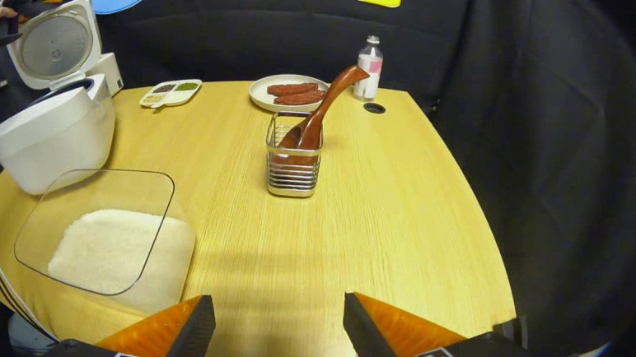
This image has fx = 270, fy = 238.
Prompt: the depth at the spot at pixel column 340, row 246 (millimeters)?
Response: approximately 348 mm

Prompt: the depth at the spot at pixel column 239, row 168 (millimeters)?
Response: approximately 439 mm

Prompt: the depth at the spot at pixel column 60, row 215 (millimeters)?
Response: approximately 261 mm

